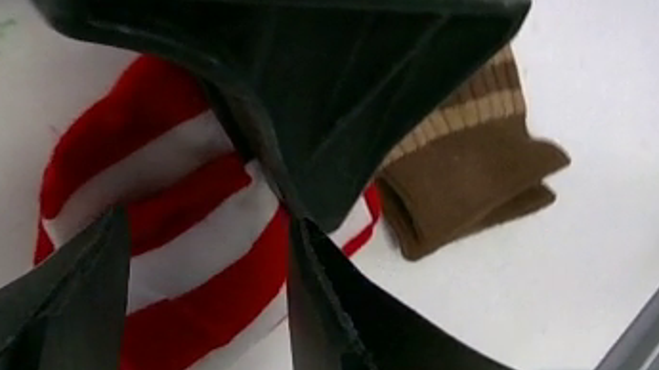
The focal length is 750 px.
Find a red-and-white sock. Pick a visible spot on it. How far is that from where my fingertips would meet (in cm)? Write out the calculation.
Where the fingertips would meet: at (206, 231), depth ≈ 14.9 cm
Red-and-white sock: at (151, 151), depth ≈ 18.0 cm
Forward = object depth − fingertip depth = 18.0 − 14.9 = 3.1 cm
Right of the fingertips ≈ -1.4 cm
Down from the fingertips ≈ -1.5 cm
Straight-line distance = √(forward² + right² + down²) = √(3.1² + (-1.4)² + (-1.5)²) = 3.7 cm
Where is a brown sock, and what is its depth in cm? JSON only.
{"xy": [470, 170], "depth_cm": 24.4}
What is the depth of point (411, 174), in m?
0.232
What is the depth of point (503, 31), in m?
0.151
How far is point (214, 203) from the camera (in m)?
0.180
